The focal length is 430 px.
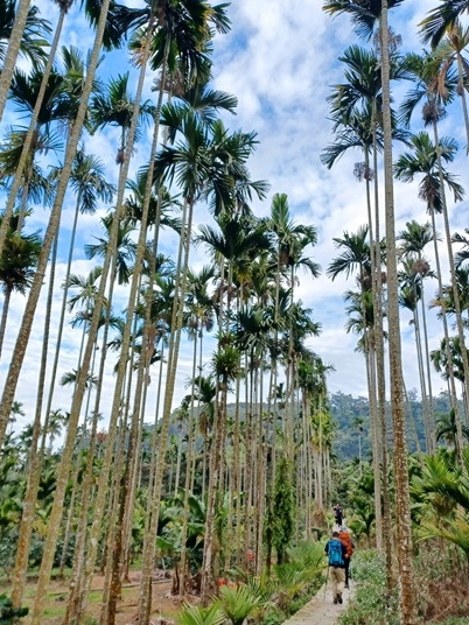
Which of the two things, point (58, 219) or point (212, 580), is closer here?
point (58, 219)

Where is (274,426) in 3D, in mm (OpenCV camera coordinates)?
(1491, 4212, 16039)

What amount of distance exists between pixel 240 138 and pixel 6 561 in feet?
61.3

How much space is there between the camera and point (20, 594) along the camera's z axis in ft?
23.3

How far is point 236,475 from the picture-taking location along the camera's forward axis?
13100mm

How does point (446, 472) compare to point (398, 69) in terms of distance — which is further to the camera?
point (398, 69)

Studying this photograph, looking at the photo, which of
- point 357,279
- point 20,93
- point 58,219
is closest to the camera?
point 58,219

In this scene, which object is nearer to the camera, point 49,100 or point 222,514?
point 49,100

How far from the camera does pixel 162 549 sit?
50.6 feet

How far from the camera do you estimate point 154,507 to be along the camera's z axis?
829 cm

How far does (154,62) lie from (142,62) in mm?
1308

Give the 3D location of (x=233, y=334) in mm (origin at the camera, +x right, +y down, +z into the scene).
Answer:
(-19, 715, 14323)

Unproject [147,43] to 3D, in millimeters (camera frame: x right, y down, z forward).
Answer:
(-1634, -5056, 8107)

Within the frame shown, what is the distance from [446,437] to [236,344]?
2557 centimetres

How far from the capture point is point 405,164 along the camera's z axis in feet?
54.5

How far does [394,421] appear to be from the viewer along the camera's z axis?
668 cm

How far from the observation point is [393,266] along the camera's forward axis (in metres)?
7.18

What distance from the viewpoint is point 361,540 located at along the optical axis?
77.0 ft

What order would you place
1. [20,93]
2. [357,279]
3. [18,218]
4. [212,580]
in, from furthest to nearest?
[357,279] > [212,580] > [18,218] > [20,93]

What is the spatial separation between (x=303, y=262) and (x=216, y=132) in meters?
8.41

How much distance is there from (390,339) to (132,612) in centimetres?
1288

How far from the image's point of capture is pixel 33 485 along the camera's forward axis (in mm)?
7819

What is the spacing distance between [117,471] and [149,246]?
615 cm
